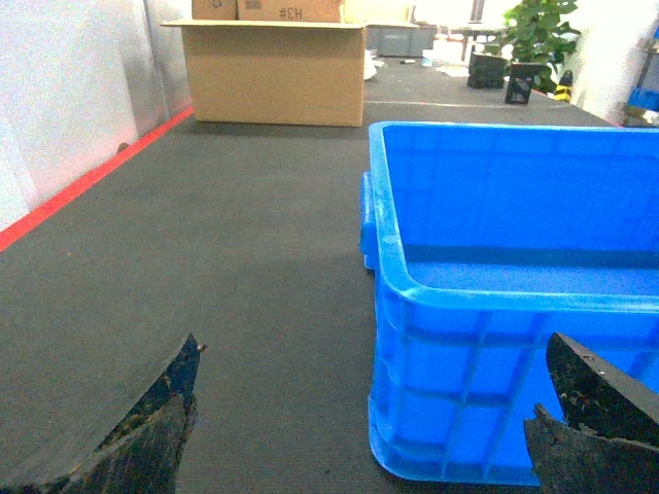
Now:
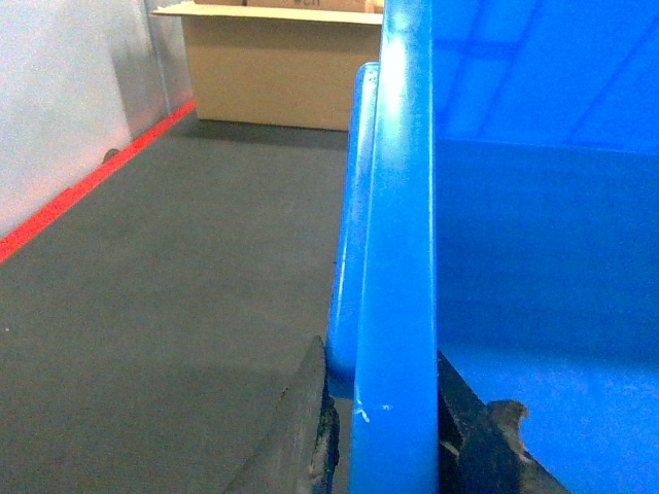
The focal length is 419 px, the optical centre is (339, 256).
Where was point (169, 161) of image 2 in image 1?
[177, 149]
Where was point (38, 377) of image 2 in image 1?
[108, 275]
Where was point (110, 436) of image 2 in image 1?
[176, 303]
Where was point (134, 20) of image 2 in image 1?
[138, 36]
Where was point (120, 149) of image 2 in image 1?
[131, 143]
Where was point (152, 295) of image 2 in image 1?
[186, 229]
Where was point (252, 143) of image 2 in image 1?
[248, 136]
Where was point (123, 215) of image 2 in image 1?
[146, 184]
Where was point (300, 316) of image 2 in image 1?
[309, 236]
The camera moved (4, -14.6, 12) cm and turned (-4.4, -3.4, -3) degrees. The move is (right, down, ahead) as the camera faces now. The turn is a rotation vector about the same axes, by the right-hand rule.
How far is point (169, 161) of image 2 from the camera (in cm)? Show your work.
In image 1: (177, 149)
Lens distortion: small
Without the rotation = (177, 149) rotated by (4.4, 3.4, 3) degrees = (208, 109)
Shift in y = 109 - 161 = -52 px
Pixels from centre = 109 - 256 = -147 px
Depth = (focal length × move down - pixels from centre × move ahead) / shift = (419 × (-14.6) - (-147) × 12) / (-52) = (-6117.4 - (-1764)) / (-52) = -4353.4 / (-52) = 83.7 cm
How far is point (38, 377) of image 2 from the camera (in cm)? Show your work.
In image 1: (108, 275)
Lens distortion: small
Without the rotation = (108, 275) rotated by (4.4, 3.4, 3) degrees = (139, 232)
Shift in y = 232 - 377 = -145 px
Pixels from centre = 232 - 256 = -24 px
Depth = (focal length × move down - pixels from centre × move ahead) / shift = (419 × (-14.6) - (-24) × 12) / (-145) = (-6117.4 - (-288)) / (-145) = -5829.4 / (-145) = 40.2 cm
